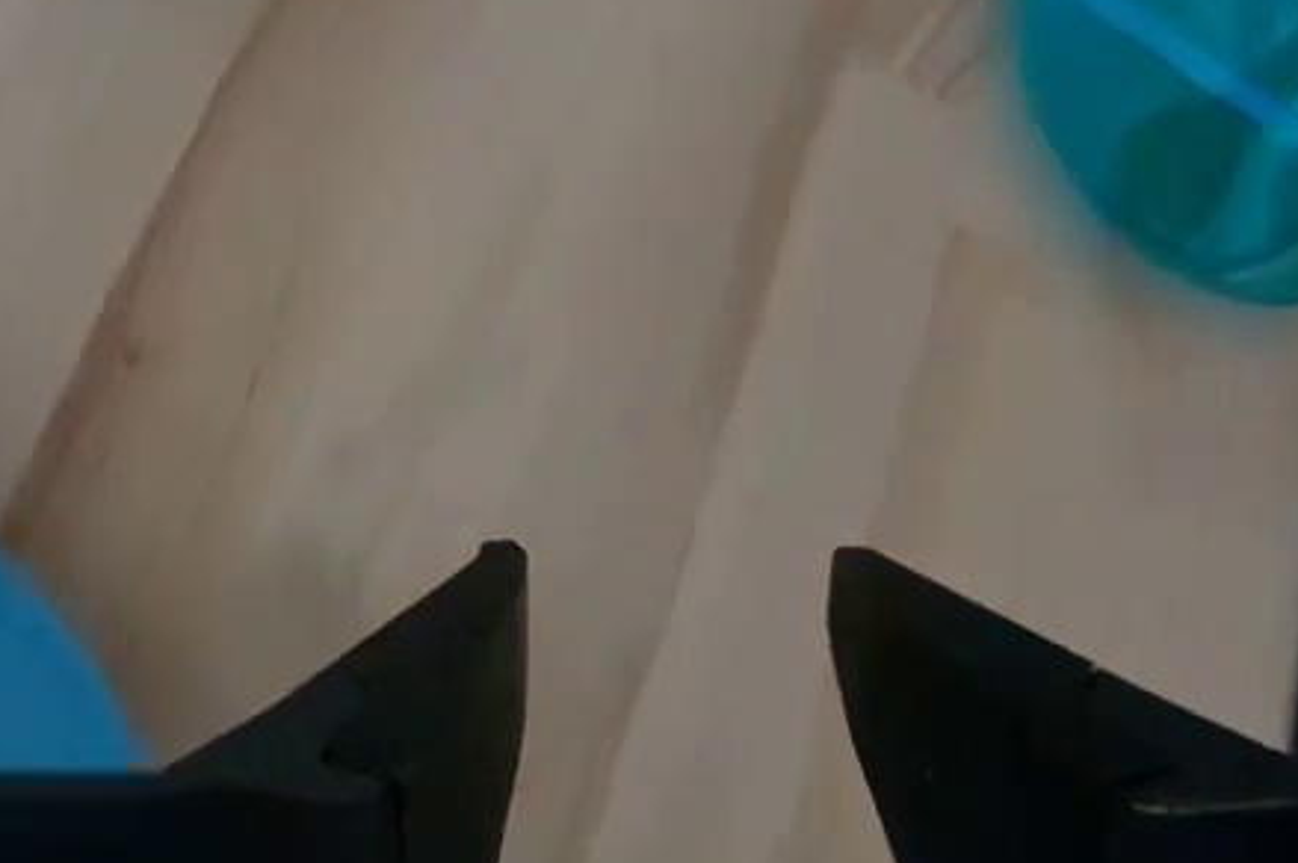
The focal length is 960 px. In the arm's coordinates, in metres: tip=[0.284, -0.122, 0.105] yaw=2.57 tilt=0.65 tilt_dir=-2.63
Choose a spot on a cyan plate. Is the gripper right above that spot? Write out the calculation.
Cyan plate: pixel (1193, 81)
Going straight down, the gripper lands at: (491, 616)
Gap right in the image ≈ 0.220 m
Gap up in the image ≈ 0.166 m
Image right, in the arm's axes = (cos(yaw), sin(yaw)) = (cos(2.57), sin(2.57)) = (-0.841, 0.541)
Image up, in the arm's axes = (-sin(yaw), cos(yaw)) = (-0.541, -0.841)
Move = gap right × image right + gap up × image up = 0.220 × (-0.841, 0.541) + 0.166 × (-0.541, -0.841) = (-0.275, -0.021) m
New position = tip + move = (0.284, -0.122) + (-0.275, -0.021) = (0.009, -0.143) m
Length of the move = √((-0.275)² + (-0.021)²) = 0.276 m
Lined up (within 0.02 m)? 0.276 ≥ 0.02, so no
